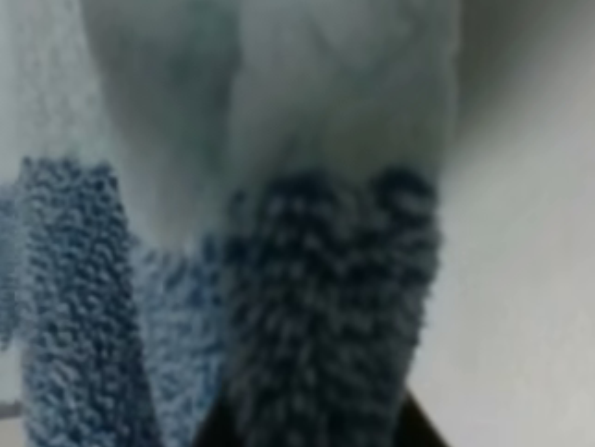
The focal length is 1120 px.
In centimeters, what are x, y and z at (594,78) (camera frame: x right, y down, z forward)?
(6.4, -3.1, 24.3)

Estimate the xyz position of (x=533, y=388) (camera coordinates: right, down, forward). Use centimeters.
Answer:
(5.5, 3.9, 26.9)

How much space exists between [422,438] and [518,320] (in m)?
0.17

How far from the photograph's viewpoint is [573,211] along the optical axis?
253 mm

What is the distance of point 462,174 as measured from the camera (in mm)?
260

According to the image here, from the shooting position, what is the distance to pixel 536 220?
0.26m

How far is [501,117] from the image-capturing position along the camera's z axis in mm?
253

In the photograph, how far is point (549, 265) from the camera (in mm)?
259

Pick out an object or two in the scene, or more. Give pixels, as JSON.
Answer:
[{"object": "towel", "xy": [268, 45]}]

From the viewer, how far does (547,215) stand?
0.26m

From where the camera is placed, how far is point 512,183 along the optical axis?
0.839 feet

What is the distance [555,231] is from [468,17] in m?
0.05

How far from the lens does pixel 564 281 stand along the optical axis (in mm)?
259
